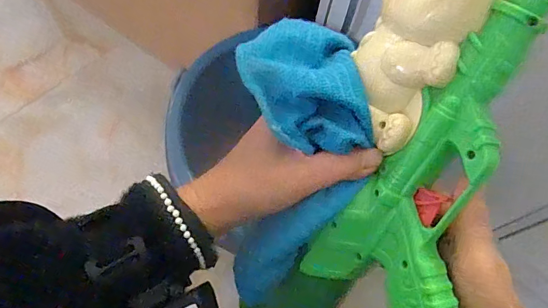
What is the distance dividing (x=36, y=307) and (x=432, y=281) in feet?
0.85

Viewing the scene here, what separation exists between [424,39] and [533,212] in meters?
0.49

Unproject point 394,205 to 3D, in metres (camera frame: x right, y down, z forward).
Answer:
(0.073, 0.031, 0.247)

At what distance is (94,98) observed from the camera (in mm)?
859

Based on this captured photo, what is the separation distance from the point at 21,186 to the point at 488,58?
33.28 inches

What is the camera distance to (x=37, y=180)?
0.80 m

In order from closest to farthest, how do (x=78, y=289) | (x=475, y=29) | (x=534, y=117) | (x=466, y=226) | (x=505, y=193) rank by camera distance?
(x=475, y=29), (x=466, y=226), (x=78, y=289), (x=534, y=117), (x=505, y=193)

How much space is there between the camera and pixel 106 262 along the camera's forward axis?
0.33 metres

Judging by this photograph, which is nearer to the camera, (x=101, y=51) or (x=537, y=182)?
(x=537, y=182)

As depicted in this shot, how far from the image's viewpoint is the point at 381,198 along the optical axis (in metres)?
0.25

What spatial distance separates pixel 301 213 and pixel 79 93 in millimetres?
762

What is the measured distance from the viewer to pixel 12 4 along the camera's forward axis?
0.99 m

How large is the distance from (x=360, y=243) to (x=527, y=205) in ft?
1.49

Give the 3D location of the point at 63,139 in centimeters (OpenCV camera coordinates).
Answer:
(-42.1, -3.0, 81.9)

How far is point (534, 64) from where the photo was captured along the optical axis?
544mm

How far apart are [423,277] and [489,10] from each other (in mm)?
149

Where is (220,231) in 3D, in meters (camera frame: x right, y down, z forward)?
(-0.034, 0.048, 0.255)

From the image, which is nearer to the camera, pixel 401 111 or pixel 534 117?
pixel 401 111

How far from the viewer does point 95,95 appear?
863 millimetres

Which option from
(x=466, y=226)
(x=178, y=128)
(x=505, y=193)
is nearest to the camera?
(x=466, y=226)

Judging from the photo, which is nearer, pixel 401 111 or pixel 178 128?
pixel 401 111

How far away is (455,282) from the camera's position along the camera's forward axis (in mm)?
239

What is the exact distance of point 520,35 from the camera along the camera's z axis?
0.20 m
